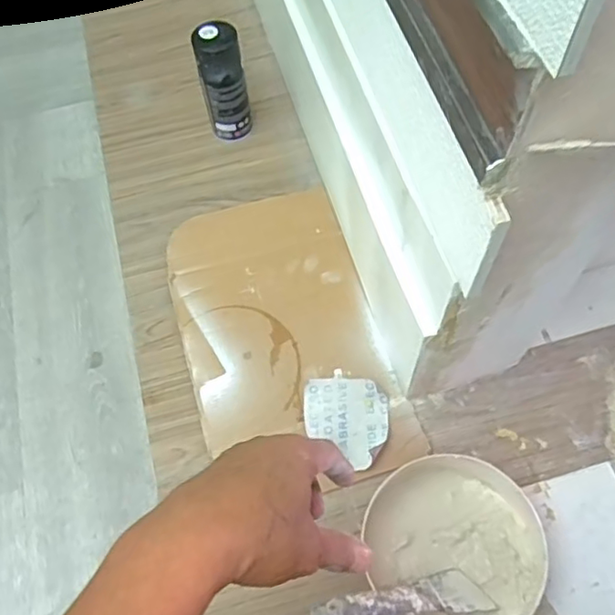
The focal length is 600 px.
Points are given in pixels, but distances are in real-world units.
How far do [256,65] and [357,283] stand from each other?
431 mm

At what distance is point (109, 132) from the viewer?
36.49 inches

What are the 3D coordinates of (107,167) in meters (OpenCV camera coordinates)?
(-0.301, -0.210, 0.896)

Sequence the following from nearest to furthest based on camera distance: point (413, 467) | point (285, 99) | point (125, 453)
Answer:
point (413, 467), point (125, 453), point (285, 99)

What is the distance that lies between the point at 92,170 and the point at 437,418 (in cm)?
61.3

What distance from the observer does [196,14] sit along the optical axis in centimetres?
103.4

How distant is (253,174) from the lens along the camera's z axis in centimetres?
88.3

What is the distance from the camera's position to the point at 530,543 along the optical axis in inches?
24.15

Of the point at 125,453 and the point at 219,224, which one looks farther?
the point at 219,224

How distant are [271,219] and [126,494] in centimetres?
40.3

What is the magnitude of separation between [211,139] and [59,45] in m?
0.35

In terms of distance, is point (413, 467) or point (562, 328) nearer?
point (413, 467)

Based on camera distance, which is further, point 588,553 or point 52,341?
point 52,341

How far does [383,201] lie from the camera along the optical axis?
0.62 m

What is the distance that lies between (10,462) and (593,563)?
671 mm

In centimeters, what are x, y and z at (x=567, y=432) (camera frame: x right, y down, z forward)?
(30.2, 14.6, 69.4)

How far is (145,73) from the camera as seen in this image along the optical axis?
0.98m

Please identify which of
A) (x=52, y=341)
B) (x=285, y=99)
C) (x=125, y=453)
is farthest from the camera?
(x=285, y=99)

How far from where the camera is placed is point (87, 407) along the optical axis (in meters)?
0.74

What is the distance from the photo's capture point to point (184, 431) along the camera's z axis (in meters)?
0.72

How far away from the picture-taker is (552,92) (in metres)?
0.31

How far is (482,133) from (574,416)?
46.1 cm

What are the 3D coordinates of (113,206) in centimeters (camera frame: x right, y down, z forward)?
(-28.2, -14.7, 86.8)
